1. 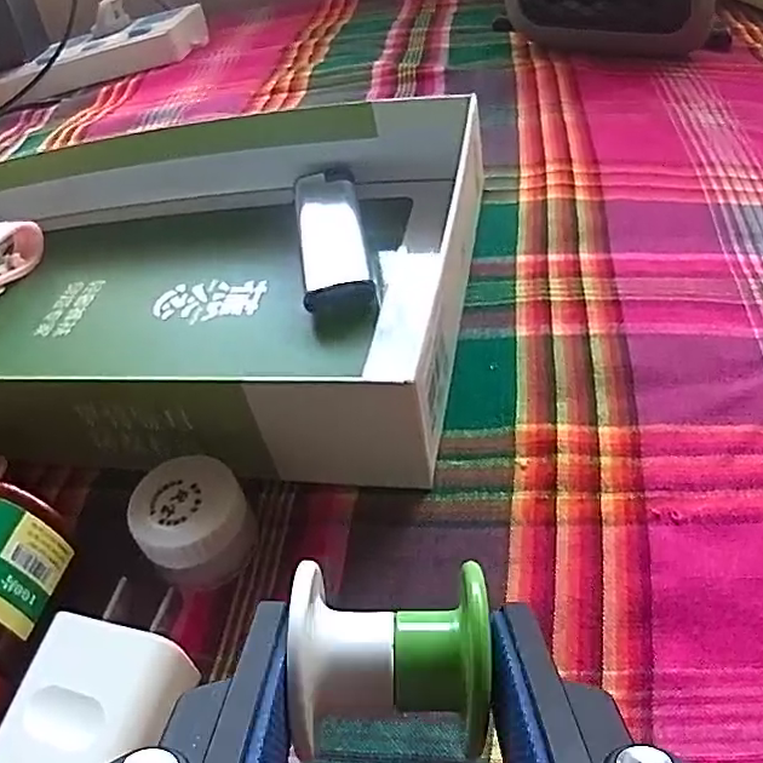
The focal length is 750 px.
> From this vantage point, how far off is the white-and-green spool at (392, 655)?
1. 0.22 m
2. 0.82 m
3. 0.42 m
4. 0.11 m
4
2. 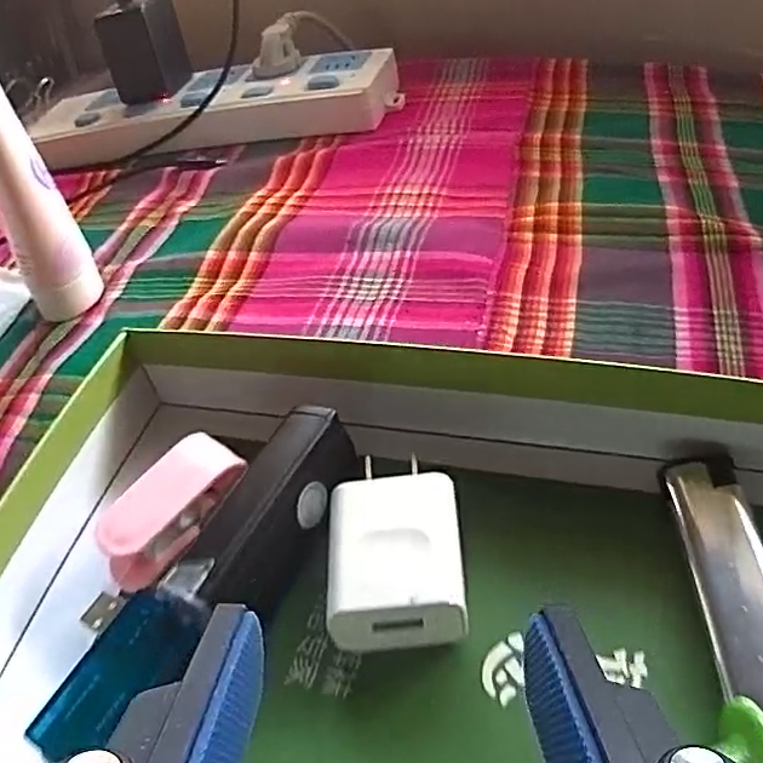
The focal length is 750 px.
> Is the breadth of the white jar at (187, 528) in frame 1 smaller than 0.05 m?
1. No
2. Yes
2
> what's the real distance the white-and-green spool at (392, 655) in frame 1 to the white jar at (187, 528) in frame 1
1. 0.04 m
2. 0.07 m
2
